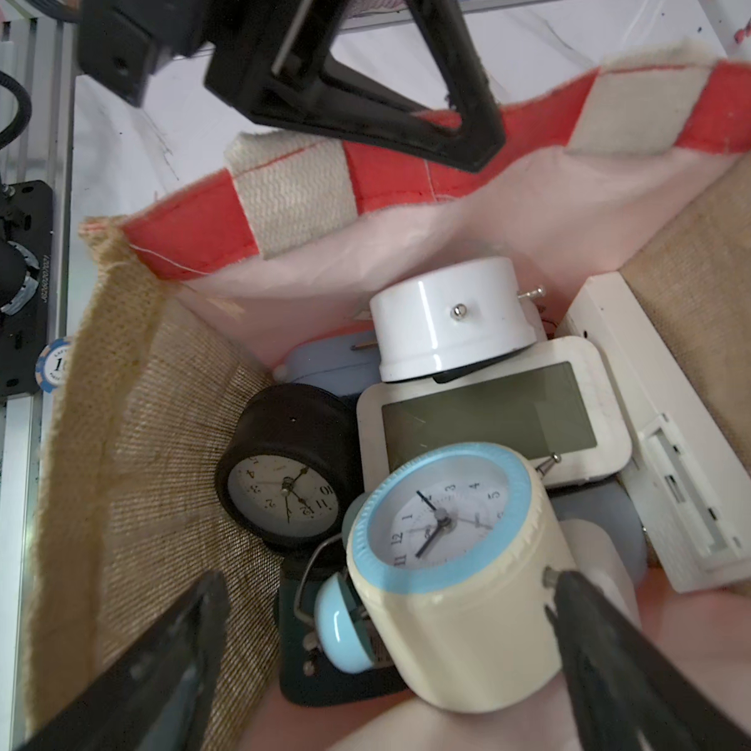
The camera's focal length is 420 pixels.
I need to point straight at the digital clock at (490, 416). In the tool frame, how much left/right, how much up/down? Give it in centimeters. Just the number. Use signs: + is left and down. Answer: [-5.2, 3.7]
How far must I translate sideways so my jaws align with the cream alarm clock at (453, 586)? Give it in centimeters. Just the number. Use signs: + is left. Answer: -2.0
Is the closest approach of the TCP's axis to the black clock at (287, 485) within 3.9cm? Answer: Nope
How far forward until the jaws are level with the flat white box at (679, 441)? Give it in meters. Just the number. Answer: 0.101
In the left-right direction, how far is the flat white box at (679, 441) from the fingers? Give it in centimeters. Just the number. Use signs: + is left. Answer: -13.7
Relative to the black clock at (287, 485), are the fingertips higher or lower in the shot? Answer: Lower
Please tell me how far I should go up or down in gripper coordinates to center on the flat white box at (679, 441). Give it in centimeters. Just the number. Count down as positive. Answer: 3.3
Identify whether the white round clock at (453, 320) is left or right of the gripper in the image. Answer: right
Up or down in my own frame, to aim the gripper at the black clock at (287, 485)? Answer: down
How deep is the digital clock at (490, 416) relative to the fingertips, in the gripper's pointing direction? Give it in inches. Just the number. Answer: 4.9
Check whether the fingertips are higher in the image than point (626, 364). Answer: Nope
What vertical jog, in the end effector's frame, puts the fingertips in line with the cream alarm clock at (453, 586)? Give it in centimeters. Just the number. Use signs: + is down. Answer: 3.2
